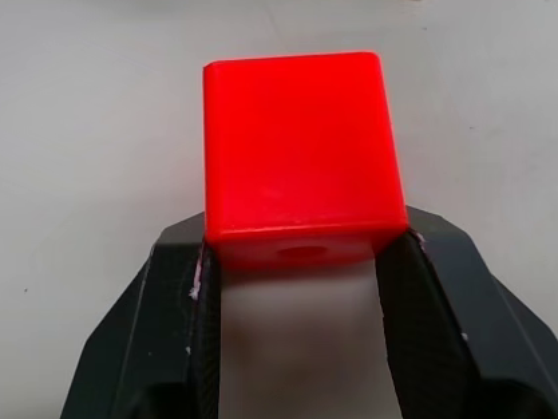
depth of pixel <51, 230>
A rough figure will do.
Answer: Somewhere near 4 inches.
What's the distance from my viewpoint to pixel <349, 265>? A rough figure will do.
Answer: I'd say 4 inches.
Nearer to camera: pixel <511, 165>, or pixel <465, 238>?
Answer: Pixel <465, 238> is closer to the camera.
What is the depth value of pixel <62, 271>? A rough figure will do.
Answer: Looks like 4 inches.
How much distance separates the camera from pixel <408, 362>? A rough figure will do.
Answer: Pixel <408, 362> sits about 3 inches away.
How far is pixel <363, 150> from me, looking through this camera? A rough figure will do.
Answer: It's roughly 3 inches from the lens.
